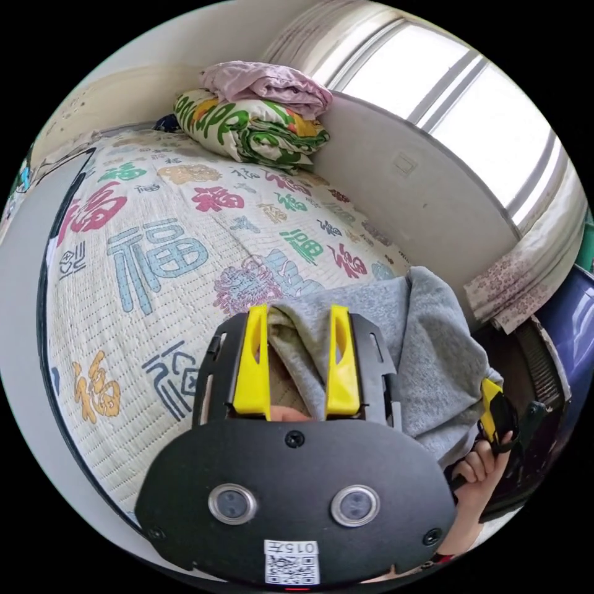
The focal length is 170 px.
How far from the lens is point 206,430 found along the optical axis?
4.6cm

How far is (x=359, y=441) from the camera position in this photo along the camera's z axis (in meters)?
0.044
